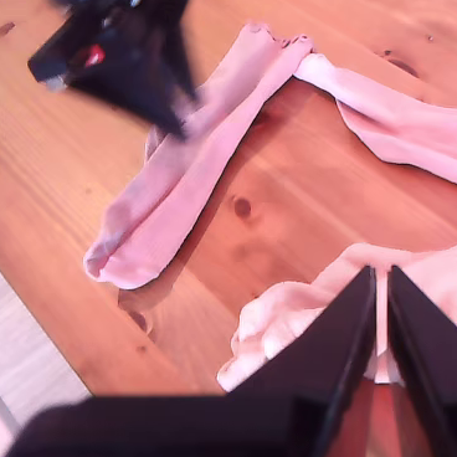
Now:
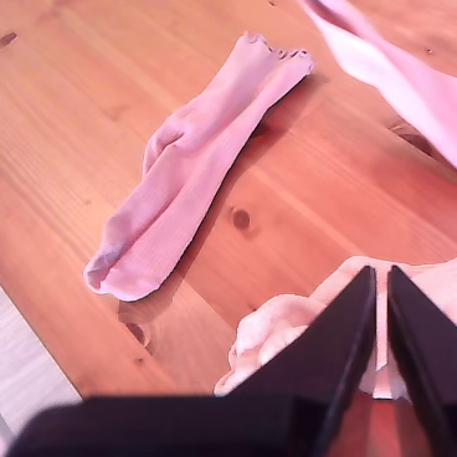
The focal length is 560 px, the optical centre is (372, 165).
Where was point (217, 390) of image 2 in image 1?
[220, 378]
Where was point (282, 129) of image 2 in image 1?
[283, 118]
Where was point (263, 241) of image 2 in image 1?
[265, 229]
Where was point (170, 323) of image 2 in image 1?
[172, 310]
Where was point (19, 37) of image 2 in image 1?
[17, 27]
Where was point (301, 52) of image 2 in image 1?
[301, 38]
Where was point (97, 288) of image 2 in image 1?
[96, 276]
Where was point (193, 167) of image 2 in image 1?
[193, 156]
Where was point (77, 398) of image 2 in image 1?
[81, 388]
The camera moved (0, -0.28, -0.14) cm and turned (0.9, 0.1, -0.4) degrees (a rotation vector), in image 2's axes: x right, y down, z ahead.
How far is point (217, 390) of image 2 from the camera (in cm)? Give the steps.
Match in image 1: (220, 378)
Lens distortion: small
Without the rotation = (220, 378) rotated by (-0.9, -0.1, 0.4) degrees = (216, 387)
Shift in y = 387 - 390 = -3 px, too small to triangulate
Depth by eye ≈ 31.1 cm
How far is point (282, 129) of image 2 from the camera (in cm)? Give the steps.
Match in image 1: (283, 118)
Lens distortion: small
Without the rotation = (283, 118) rotated by (-0.9, -0.1, 0.4) degrees = (282, 126)
Shift in y = 126 - 129 = -3 px, too small to triangulate
Depth by eye ≈ 44.9 cm
